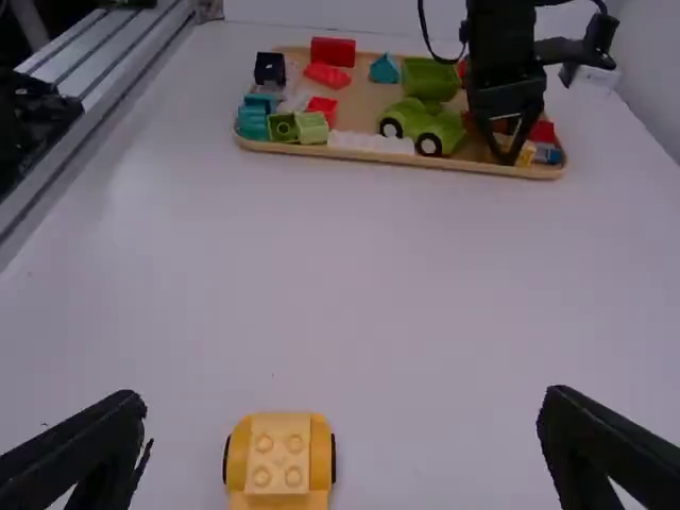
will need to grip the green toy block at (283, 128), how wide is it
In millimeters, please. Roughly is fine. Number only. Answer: 31
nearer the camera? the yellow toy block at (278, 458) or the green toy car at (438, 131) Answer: yellow toy block
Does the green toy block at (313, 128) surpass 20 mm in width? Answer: yes
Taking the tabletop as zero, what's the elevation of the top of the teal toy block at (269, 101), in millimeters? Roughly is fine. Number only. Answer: 35
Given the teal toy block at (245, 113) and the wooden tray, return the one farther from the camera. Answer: wooden tray
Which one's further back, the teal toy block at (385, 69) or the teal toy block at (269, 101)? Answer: teal toy block at (385, 69)
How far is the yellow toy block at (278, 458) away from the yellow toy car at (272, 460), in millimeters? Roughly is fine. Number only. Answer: 3
